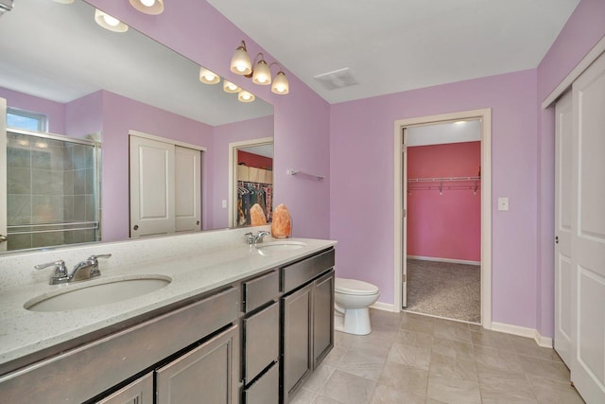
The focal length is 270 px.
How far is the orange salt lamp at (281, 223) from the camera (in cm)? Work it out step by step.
Opposite edges: (281, 203), (281, 238)
Real size ≈ 28.1 cm
Size in pixels = 238 - 203 = 35 px
Depth = focal length · real size / size in pixels = 270 · 28.1 / 35 = 216.8 cm
